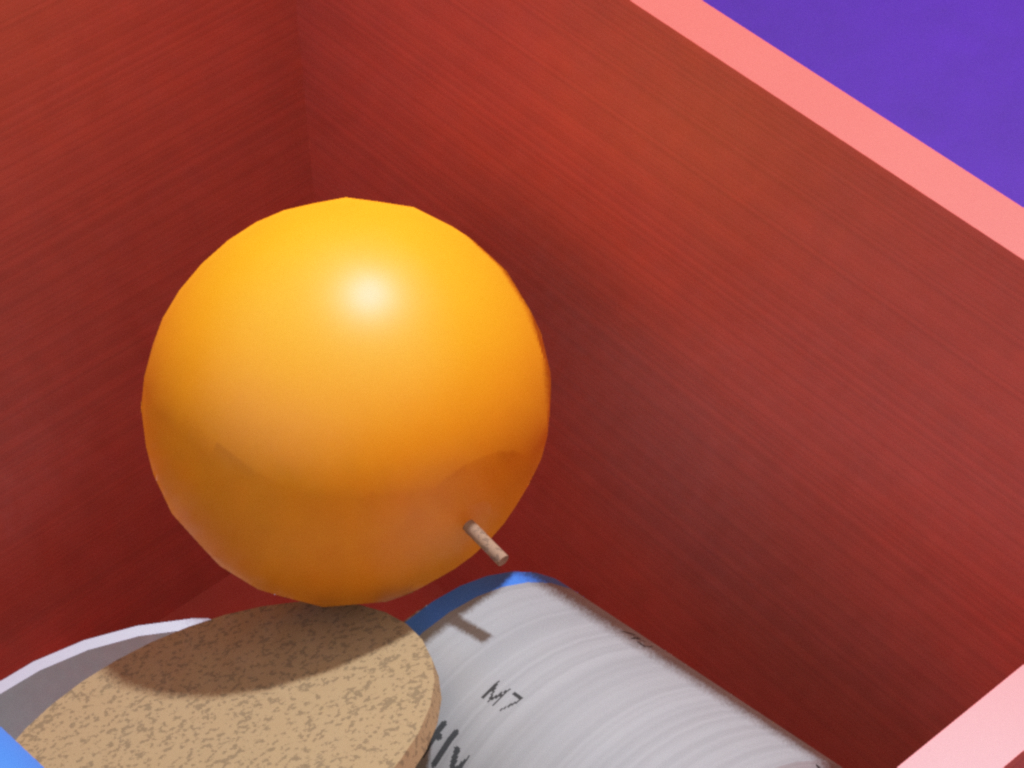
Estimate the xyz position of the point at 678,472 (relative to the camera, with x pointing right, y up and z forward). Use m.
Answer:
(0.034, -0.018, 0.512)

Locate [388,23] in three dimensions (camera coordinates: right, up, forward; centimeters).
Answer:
(-2.5, 7.2, 51.1)

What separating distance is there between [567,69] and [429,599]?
0.647ft

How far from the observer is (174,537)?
611mm

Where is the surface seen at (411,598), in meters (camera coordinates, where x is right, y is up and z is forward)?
(-0.025, -0.053, 0.629)

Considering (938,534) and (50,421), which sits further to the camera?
(50,421)

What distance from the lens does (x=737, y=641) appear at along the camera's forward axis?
52.8 centimetres

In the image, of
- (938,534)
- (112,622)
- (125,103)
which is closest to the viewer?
(938,534)

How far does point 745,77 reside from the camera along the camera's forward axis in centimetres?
42.8

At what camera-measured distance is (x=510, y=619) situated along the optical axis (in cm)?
47.7

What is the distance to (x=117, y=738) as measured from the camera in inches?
18.49

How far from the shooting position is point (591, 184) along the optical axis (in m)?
0.48

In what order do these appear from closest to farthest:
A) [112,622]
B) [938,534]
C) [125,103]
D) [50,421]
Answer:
[938,534], [125,103], [50,421], [112,622]

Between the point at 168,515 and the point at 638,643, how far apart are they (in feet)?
0.54

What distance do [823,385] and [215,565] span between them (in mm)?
221

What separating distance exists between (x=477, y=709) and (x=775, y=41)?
1.225ft

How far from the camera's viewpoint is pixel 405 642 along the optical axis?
0.47 meters

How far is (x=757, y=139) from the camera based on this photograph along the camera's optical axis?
1.423 feet

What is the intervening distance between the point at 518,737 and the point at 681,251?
0.308 feet

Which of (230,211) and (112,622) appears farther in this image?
(112,622)

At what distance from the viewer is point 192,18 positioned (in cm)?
51.8

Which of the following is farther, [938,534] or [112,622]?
[112,622]

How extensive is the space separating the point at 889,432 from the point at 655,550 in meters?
0.10
